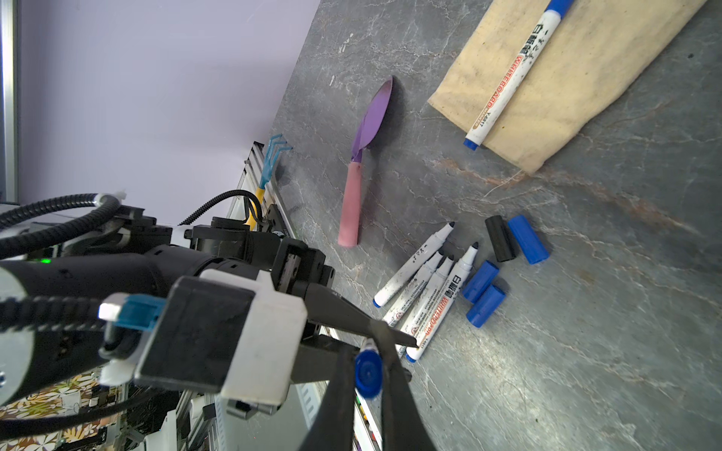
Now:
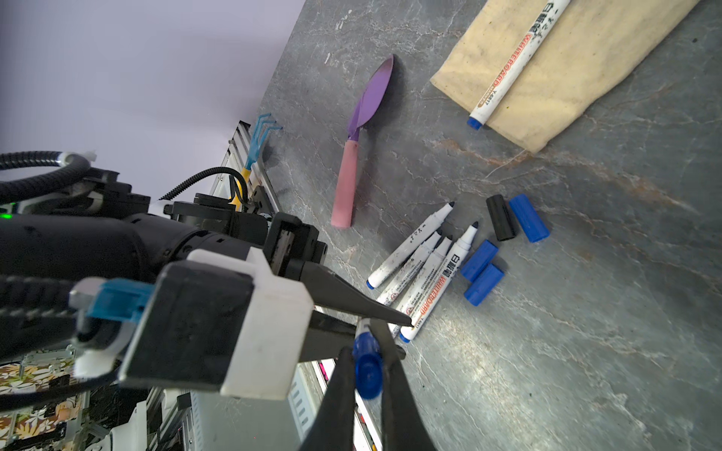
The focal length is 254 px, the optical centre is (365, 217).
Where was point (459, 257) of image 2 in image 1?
[460, 278]
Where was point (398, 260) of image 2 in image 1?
[402, 280]
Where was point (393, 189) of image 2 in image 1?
[396, 208]
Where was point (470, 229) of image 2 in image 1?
[471, 250]
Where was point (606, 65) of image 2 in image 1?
[599, 84]
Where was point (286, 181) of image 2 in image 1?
[297, 200]
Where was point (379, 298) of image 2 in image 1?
[385, 317]
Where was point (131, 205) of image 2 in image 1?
[155, 238]
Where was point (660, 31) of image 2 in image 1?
[652, 48]
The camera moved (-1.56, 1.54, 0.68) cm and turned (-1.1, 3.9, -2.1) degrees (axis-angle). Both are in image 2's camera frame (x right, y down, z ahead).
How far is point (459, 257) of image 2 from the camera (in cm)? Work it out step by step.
Match in image 1: (460, 278)
Lens distortion: small
Corrected for the turn = (460, 278) rotated by (1.1, -3.9, 2.1) degrees = (438, 275)
Disparity in x = 438 − 459 = -21 px
Pixels from centre = 438 − 365 = 73 px
Depth = (focal length × move right − pixels from centre × move ahead) / disparity = (254 × (-1.56) − 73 × 0.68) / (-21) = (-396.24 − 49.64) / (-21) = -445.88 / (-21) = 21.2 cm
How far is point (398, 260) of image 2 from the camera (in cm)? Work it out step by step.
Match in image 1: (402, 280)
Lens distortion: small
Corrected for the turn = (402, 280) rotated by (1.1, -3.9, 2.1) degrees = (382, 275)
Disparity in x = 382 − 398 = -16 px
Pixels from centre = 382 − 365 = 17 px
Depth = (focal length × move right − pixels from centre × move ahead) / disparity = (254 × (-1.56) − 17 × 0.68) / (-16) = (-396.24 − 11.56) / (-16) = -407.8 / (-16) = 25.5 cm
